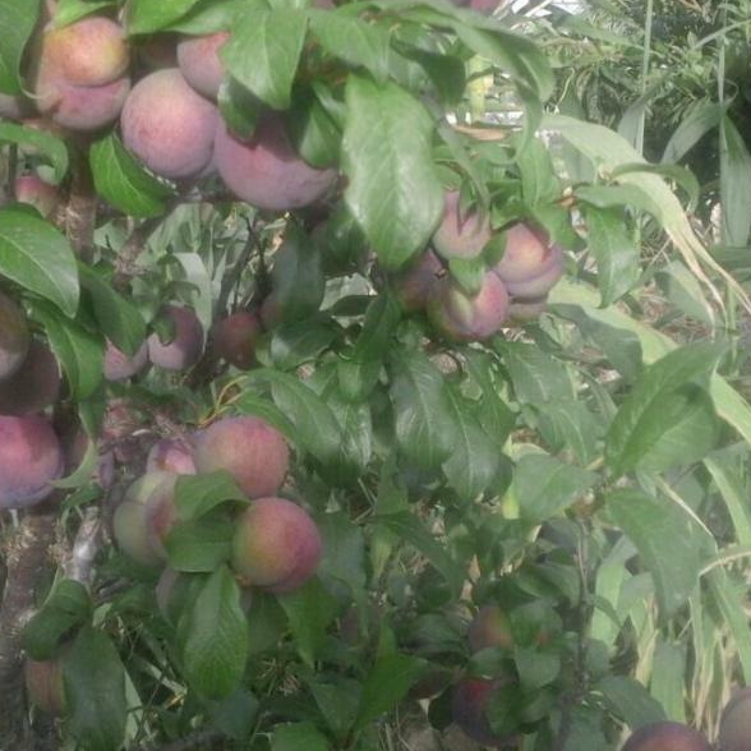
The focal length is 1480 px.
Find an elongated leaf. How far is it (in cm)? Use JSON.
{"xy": [391, 169], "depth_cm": 60.2}
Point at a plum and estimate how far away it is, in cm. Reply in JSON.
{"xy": [268, 167], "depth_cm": 68.0}
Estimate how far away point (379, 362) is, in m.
0.849
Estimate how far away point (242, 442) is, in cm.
78.5
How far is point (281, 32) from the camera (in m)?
0.596
